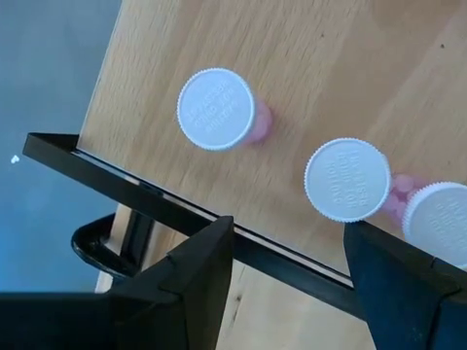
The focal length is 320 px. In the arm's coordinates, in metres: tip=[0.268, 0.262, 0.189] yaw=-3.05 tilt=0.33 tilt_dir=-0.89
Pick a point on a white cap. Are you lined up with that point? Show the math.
White cap: pixel (216, 108)
Spot straight below the gripper: (306, 206)
Offset right in the picture ≈ -0.024 m
Offset up in the picture ≈ 0.042 m
Picture right, in the arm's axes = (cos(yaw), sin(yaw)) = (cos(-3.05), sin(-3.05)) = (-0.996, -0.091)
Picture up, in the arm's axes = (-sin(yaw), cos(yaw)) = (0.091, -0.996)
Move = offset right × picture right + offset up × picture up = -0.024 × (-0.996, -0.091) + 0.042 × (0.091, -0.996) = (0.028, -0.040) m
Goal = tip + move = (0.268, 0.262) + (0.028, -0.040) = (0.296, 0.222) m
Length of the move = √(0.028² + (-0.040)²) = 0.049 m
Lined up (within 0.02 m)? 0.049 ≥ 0.02, so no
